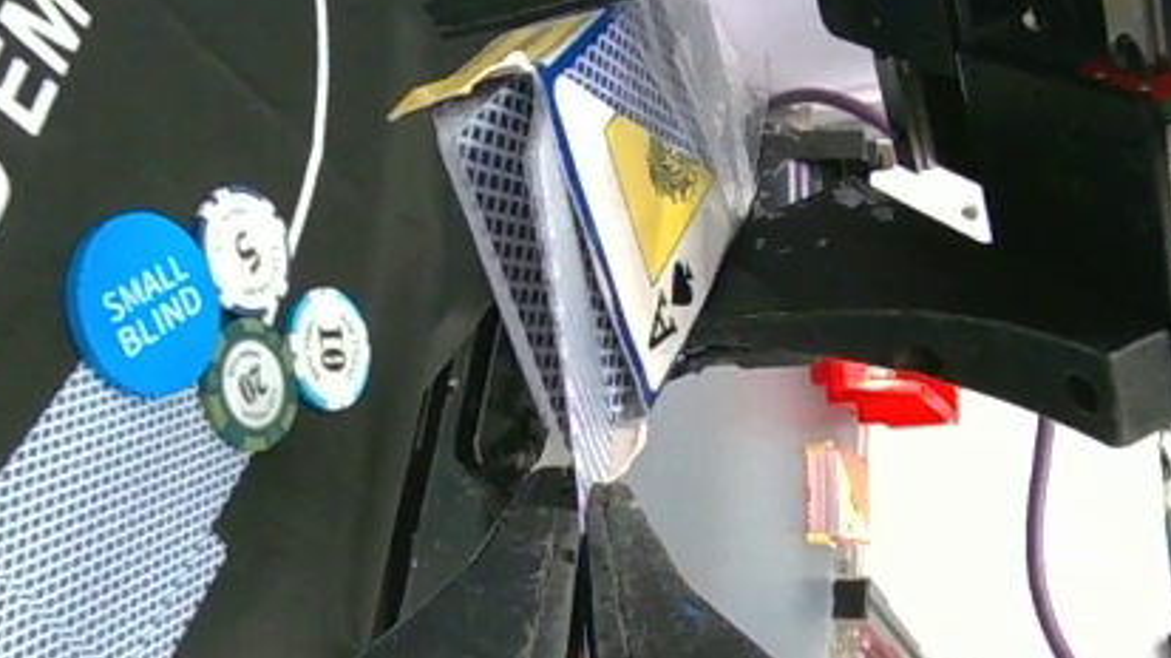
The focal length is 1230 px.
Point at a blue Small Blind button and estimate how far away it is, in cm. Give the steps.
Position in the image: (140, 276)
Edge pixels: (116, 220), (168, 393)
Span in pixels = √((168 − 116)² + (393 − 220)²) = 181 px
True span ≈ 4.8 cm
Distance = focal length × true span ÷ span in pixels = 1230 × 4.8 ÷ 181 = 32.6 cm
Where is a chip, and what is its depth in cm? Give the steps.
Position in the image: (324, 324)
Edge pixels: (317, 291), (343, 410)
Span in pixels = √((343 − 317)² + (410 − 291)²) = 122 px
True span ≈ 4.0 cm
Distance = focal length × true span ÷ span in pixels = 1230 × 4.0 ÷ 122 = 40.3 cm
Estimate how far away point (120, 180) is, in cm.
33.1
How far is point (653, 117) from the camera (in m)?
0.23
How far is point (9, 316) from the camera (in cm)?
29.6
